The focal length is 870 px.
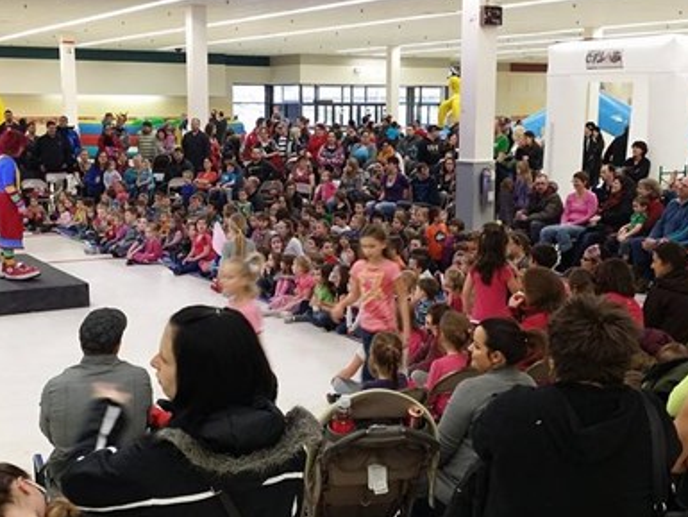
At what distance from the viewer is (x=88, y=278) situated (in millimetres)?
9402

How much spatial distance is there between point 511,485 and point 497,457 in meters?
0.07

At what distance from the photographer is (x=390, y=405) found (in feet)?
9.79

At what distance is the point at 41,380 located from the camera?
19.3 ft

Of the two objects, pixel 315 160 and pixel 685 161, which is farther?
pixel 315 160

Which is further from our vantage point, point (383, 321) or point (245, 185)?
point (245, 185)

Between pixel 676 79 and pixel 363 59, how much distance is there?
21.8 m

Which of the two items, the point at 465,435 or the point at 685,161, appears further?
the point at 685,161

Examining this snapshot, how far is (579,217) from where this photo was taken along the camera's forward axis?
899 centimetres

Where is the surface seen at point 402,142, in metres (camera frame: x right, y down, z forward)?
(1.06, -2.09, 15.65)

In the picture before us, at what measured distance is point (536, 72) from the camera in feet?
112

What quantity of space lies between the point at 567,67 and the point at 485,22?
2.94 meters

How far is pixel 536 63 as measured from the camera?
112ft

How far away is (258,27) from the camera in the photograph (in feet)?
67.9

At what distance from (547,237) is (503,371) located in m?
6.29

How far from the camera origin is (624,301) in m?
4.03

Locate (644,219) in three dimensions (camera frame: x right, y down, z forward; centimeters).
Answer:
(284, -37, 831)

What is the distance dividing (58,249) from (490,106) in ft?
19.2

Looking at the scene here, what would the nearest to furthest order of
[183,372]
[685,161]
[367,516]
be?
[183,372] → [367,516] → [685,161]

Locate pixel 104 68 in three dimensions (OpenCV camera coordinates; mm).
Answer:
(-7908, -6255, 28493)

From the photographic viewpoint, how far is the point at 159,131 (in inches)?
591

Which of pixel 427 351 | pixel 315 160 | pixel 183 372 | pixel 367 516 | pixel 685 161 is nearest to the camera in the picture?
pixel 183 372

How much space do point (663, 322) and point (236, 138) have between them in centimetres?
1195
